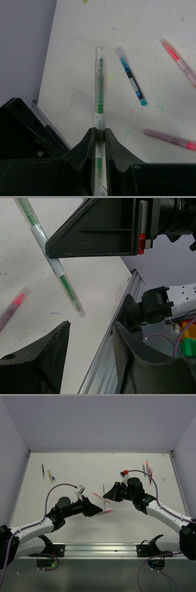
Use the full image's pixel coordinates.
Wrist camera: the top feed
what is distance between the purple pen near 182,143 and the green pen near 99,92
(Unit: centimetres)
About 18.1 centimetres.
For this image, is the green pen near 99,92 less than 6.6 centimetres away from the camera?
Nope.
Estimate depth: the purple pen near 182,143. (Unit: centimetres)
That's 23.6 centimetres.
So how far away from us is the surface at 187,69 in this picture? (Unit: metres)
Roughly 0.238 metres from the viewpoint.
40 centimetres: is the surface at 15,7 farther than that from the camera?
Yep.
